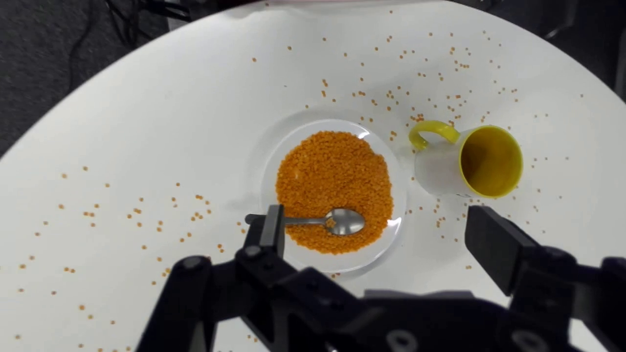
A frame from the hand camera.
[request] Let me know whether the yellow-lined mug at (x=452, y=164) exceeds 200mm in width. Answer yes or no.
[reply] No
[request] distance from camera to the spoon at (x=344, y=222)?
[reply] 415mm
[request] How much is the distance from the spoon at (x=344, y=222) to the plate at (x=343, y=263)?
[reply] 50mm
